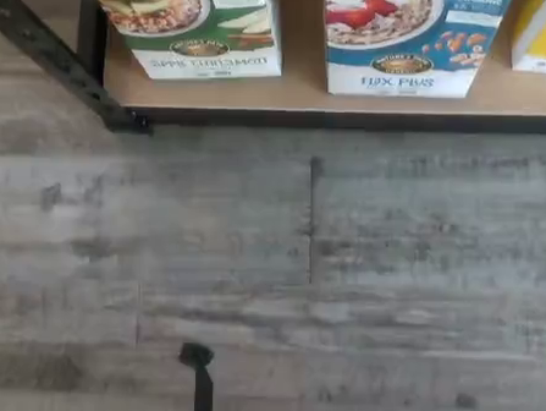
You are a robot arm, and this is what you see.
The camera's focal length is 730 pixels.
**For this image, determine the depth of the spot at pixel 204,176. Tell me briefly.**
Somewhere near 0.779 m.

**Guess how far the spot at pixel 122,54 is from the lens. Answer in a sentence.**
I'd say 0.721 m.

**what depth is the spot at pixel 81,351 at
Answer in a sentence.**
I'd say 0.766 m.

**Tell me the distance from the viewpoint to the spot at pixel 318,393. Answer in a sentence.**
The spot at pixel 318,393 sits about 0.734 m away.

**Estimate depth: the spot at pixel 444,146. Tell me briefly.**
Roughly 0.758 m from the viewpoint.

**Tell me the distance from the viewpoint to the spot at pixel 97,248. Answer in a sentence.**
It's 0.780 m away.

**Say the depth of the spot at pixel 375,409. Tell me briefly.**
Maybe 0.726 m.

